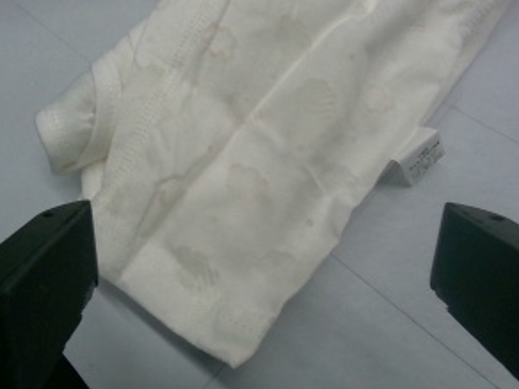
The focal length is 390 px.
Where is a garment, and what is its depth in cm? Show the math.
Location: (230, 127)
Opposite edges: (151, 15), (374, 183)
Span in pixels = sqrt((374 - 151)^2 + (183 - 15)^2) = 279 px
Real span: about 11.8 cm
Distance = focal length * real span / span in pixels = 390 * 11.8 / 279 = 16.5 cm
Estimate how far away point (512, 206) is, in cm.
15.8
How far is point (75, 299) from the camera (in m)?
0.083
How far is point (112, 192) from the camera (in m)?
0.157
